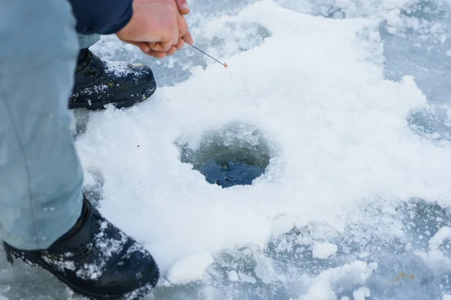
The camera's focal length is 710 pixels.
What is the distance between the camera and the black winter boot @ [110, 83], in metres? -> 1.54m
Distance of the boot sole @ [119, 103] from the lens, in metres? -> 1.55m
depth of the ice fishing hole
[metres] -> 1.55m
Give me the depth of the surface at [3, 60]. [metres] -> 1.00m
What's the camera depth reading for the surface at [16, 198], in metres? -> 1.09m
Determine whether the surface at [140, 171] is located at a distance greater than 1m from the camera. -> Yep
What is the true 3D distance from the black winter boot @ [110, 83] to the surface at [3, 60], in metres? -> 0.55m
